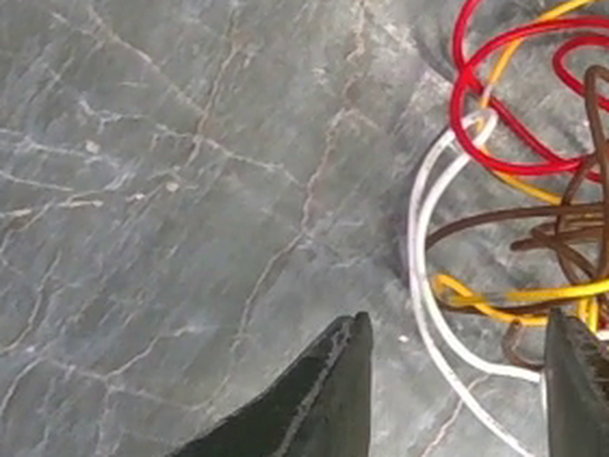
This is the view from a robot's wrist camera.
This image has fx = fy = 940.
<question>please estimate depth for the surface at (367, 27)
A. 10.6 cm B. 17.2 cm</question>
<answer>B</answer>
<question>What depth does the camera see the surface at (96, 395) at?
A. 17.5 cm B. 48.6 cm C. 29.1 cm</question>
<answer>A</answer>
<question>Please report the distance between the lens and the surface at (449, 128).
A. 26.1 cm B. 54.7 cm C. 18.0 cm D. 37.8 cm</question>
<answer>C</answer>
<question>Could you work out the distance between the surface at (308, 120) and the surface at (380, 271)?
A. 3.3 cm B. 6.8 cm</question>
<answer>A</answer>
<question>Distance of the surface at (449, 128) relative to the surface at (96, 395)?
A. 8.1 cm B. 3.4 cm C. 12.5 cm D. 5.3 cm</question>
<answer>A</answer>
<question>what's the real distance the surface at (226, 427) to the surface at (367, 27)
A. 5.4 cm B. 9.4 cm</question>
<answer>B</answer>
